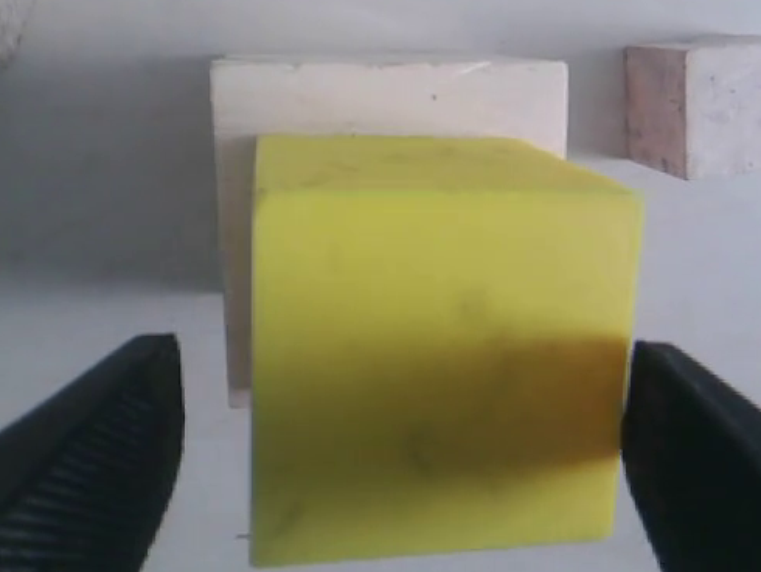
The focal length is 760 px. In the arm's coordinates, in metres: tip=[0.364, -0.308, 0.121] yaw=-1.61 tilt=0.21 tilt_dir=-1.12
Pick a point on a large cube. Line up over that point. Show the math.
Large cube: at (444, 283)
Going straight down, the gripper lands at: (415, 394)
Error right in the image ≈ 0.003 m
Error up in the image ≈ 0.020 m
Image right, in the arm's axes = (cos(yaw), sin(yaw)) = (cos(-1.61), sin(-1.61)) = (-0.039, -0.999)
Image up, in the arm's axes = (-sin(yaw), cos(yaw)) = (0.999, -0.039)
Move = error right × image right + error up × image up = 0.003 × (-0.039, -0.999) + 0.020 × (0.999, -0.039) = (0.020, -0.004) m
Goal = tip + move = (0.364, -0.308) + (0.020, -0.004) = (0.384, -0.312) m
Length of the move = √(0.020² + (-0.004)²) = 0.02040 m
Lined up before the move (within 0.02 m)? 0.02040 ≥ 0.02, so no
